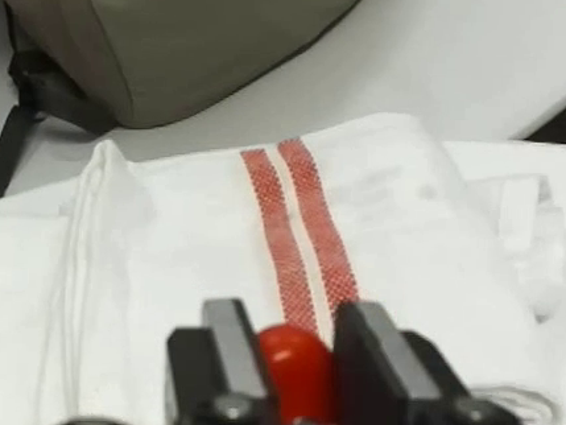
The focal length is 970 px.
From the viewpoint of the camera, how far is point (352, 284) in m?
0.31

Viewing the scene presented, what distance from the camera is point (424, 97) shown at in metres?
0.69

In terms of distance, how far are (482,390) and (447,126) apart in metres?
0.40

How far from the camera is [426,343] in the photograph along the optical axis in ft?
0.51

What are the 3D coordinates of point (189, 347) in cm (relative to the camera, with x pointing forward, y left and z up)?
(15.3, 1.5, -2.2)

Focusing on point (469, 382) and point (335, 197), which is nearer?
point (469, 382)

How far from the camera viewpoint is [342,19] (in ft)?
2.53

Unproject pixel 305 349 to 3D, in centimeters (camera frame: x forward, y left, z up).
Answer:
(17.0, -0.4, -2.4)

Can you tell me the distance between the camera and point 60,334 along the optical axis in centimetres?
31.2

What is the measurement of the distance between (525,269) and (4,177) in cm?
50.4

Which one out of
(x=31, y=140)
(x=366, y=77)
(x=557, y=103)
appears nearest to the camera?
(x=557, y=103)

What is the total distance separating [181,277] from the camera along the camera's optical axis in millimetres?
325

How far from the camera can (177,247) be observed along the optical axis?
0.34m

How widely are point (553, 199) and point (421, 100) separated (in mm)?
309

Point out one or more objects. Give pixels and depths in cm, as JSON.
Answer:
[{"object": "folded white cloth", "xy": [165, 258], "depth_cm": 33.4}]

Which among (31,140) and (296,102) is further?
(31,140)

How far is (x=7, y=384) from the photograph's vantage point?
1.015 ft

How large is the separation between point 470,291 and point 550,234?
0.05m
